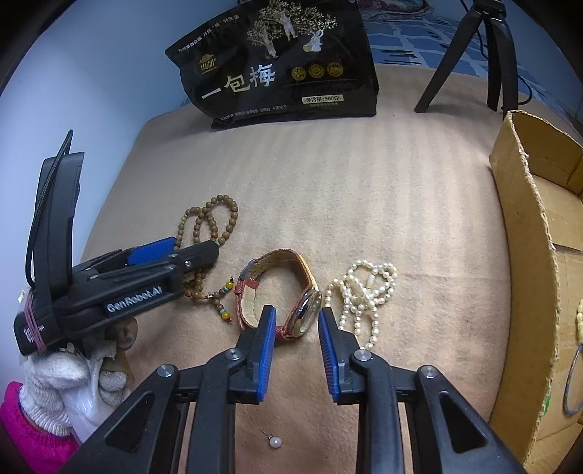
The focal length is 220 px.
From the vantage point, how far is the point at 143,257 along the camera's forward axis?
0.596 ft

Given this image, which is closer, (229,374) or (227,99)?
(229,374)

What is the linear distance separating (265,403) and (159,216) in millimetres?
241

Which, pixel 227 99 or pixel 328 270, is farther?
pixel 227 99

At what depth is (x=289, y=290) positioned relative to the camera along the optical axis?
157 millimetres

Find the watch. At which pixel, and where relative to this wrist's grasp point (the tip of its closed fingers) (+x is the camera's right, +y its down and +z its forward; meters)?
(288, 292), offset (-0.005, -0.009, 0.027)

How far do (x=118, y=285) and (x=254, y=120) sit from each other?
0.255 metres

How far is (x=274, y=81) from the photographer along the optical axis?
0.198 meters

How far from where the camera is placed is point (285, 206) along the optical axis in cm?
18.6

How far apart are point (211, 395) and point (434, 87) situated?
29.5 centimetres

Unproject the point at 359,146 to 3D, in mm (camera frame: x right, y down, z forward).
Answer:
(62, -101, 188)

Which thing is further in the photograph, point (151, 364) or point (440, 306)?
point (151, 364)

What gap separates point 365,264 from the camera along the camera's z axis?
0.475 ft

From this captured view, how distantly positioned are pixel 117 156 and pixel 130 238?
11.65 inches

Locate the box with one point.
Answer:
(525, 277)

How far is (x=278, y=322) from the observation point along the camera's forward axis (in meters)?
0.150

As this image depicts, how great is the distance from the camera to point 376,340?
0.406ft

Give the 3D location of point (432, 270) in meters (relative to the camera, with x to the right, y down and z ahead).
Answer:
(0.093, 0.011, 0.129)

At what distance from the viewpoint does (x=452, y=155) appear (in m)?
0.154
